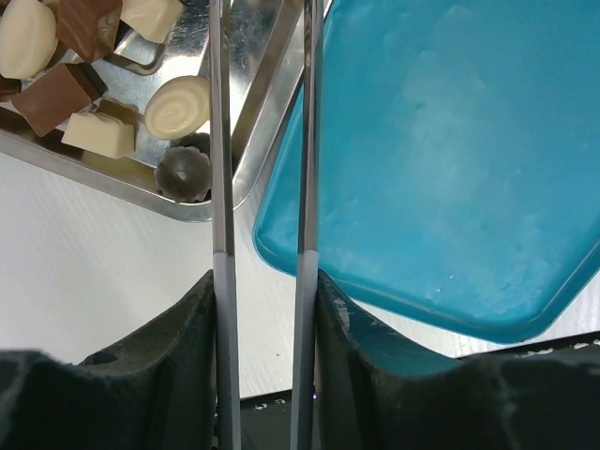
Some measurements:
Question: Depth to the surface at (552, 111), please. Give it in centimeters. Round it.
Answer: 20 centimeters

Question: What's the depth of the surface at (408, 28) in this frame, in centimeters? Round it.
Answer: 19 centimeters

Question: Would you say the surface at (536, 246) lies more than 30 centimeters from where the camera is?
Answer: No

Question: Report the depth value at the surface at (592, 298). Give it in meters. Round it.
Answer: 0.25 meters

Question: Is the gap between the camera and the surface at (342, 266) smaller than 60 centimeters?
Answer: Yes

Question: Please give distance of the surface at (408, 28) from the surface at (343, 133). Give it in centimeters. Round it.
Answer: 5 centimeters

